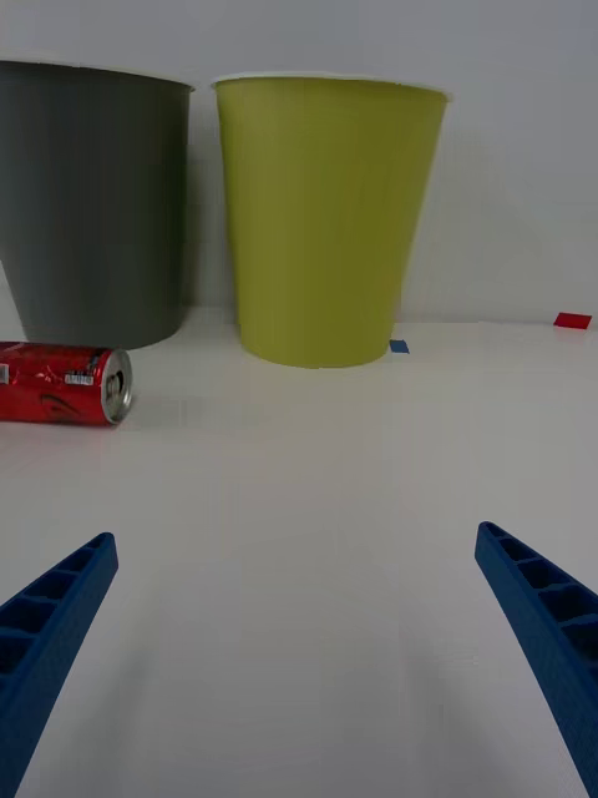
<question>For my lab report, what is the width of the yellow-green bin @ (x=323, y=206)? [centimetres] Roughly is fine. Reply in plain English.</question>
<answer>The yellow-green bin @ (x=323, y=206) measures 17 centimeters across.</answer>
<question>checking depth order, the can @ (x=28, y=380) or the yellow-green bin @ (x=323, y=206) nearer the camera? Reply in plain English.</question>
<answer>Looking at the can @ (x=28, y=380) and the yellow-green bin @ (x=323, y=206), what sits nearer the lens is the can.</answer>
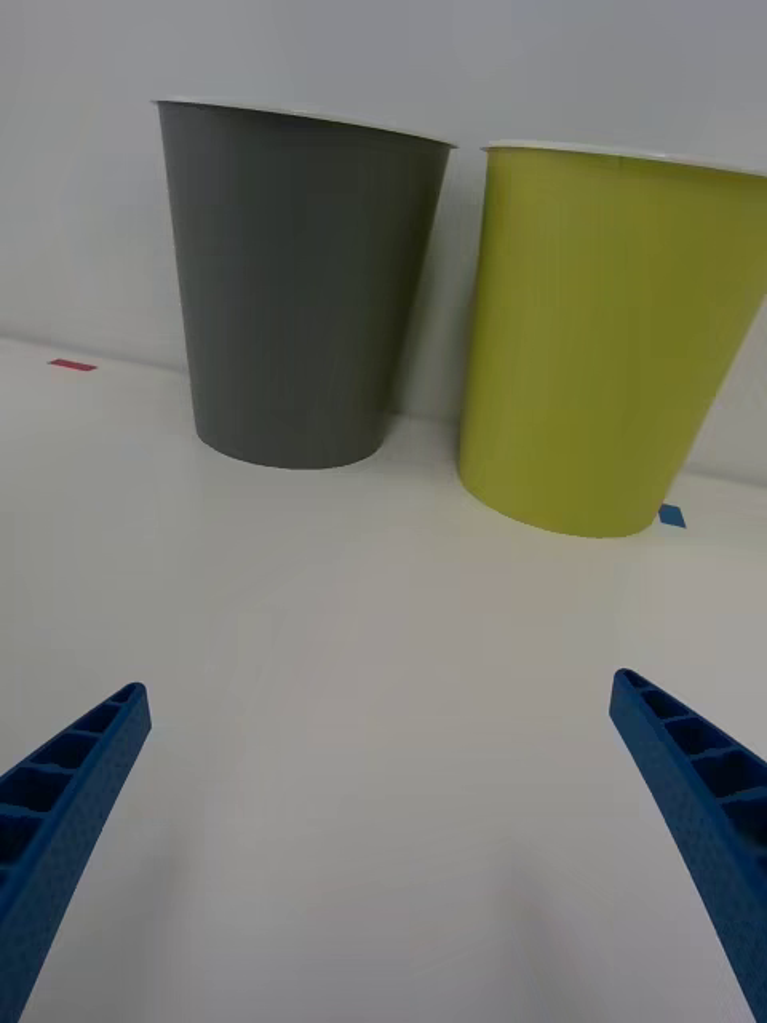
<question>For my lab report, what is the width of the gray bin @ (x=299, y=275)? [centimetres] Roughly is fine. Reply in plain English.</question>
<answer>The gray bin @ (x=299, y=275) measures 17 centimeters across.</answer>
